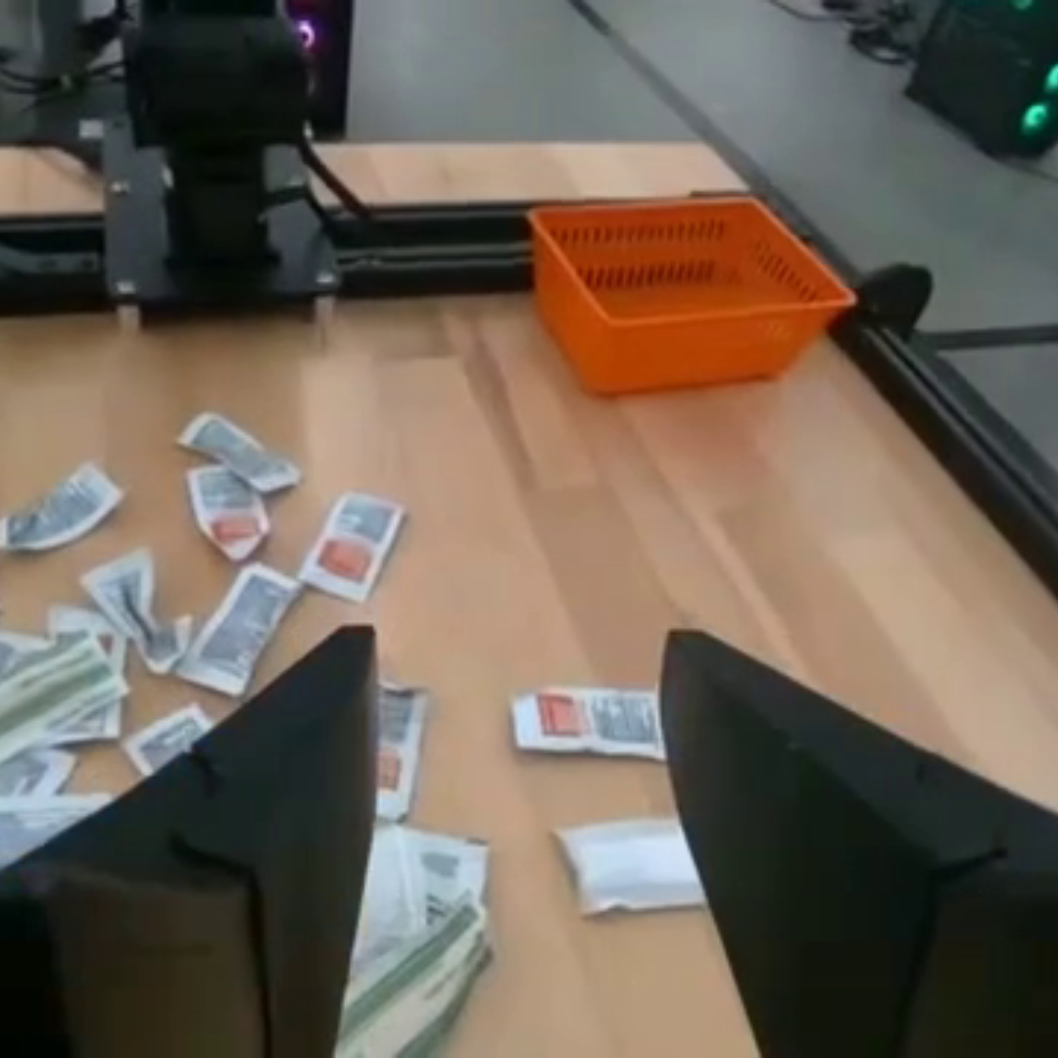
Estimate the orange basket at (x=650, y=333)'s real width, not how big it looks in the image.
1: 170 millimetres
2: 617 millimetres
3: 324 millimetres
1
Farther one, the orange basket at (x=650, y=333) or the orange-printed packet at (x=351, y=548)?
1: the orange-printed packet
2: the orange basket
2
